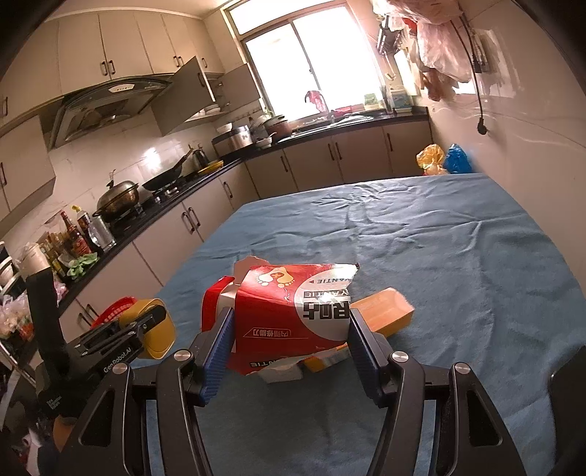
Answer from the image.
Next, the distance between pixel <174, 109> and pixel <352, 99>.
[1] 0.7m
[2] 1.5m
2
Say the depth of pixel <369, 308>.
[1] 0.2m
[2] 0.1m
1
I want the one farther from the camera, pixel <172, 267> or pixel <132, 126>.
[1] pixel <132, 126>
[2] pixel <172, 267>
1
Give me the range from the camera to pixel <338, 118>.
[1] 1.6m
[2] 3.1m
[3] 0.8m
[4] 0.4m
1
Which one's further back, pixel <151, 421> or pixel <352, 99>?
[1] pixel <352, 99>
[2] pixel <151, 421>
1
